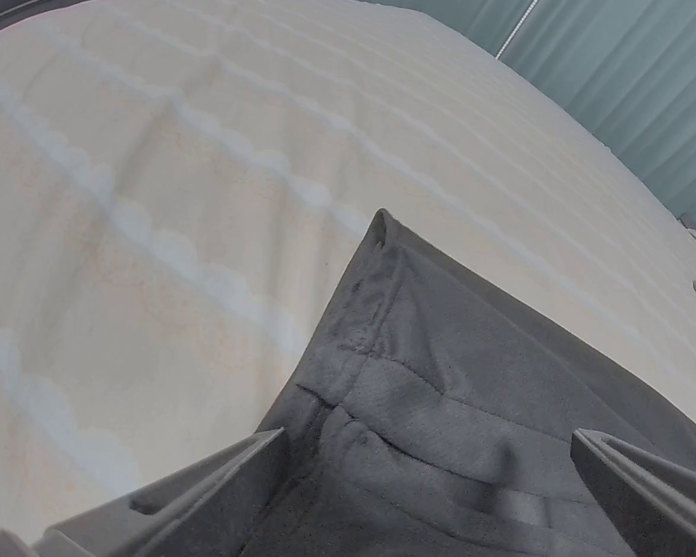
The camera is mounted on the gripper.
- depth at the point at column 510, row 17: 39.4 inches
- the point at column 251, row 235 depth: 5.8 inches
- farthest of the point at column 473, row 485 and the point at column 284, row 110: the point at column 284, row 110
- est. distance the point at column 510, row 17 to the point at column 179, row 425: 66.6 inches
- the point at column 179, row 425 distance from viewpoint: 3.8 inches
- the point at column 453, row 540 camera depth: 3.3 inches
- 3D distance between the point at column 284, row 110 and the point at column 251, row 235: 4.7 inches
